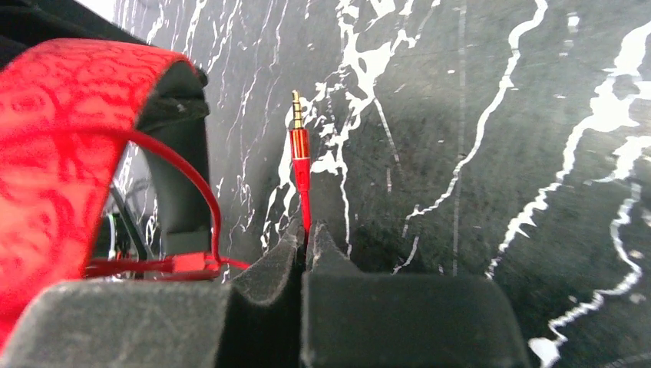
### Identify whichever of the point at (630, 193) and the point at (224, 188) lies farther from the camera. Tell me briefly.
I think the point at (224, 188).

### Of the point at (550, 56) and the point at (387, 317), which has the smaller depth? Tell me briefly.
The nearer one is the point at (387, 317).

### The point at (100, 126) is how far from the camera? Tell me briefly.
Maybe 8.1cm.

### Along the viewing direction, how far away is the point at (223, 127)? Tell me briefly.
Maybe 24.9cm.

